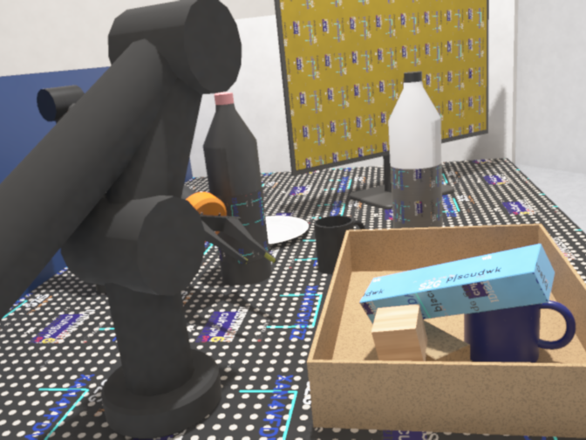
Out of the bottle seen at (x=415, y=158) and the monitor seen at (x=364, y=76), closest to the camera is the bottle.
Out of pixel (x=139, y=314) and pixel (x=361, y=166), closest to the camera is pixel (x=139, y=314).
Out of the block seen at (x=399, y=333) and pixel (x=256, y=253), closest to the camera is the block seen at (x=399, y=333).
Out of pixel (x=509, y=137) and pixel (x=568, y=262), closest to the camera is pixel (x=568, y=262).
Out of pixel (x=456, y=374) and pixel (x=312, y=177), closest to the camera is pixel (x=456, y=374).
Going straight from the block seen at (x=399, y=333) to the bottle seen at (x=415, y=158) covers 0.430 m.
